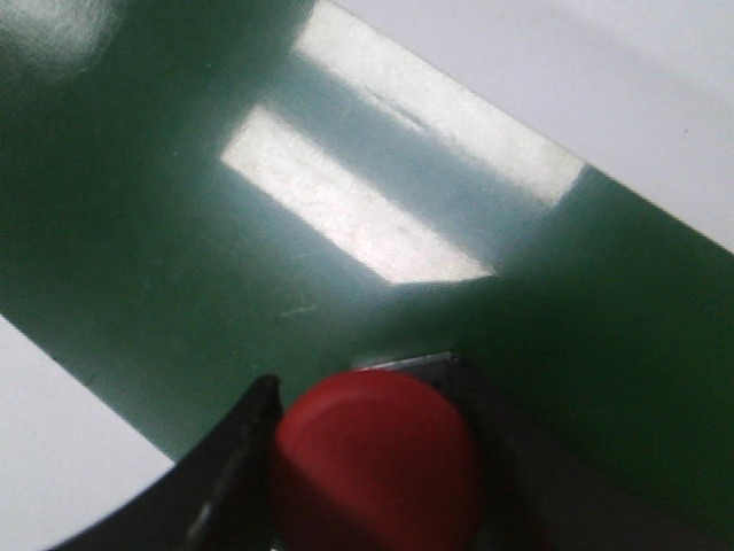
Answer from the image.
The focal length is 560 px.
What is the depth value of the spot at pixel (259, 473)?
3.1 inches.
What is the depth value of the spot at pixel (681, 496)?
6.0 inches.
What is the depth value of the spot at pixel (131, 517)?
2.7 inches.
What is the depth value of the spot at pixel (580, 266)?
6.3 inches.
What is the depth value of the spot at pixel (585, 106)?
9.2 inches.
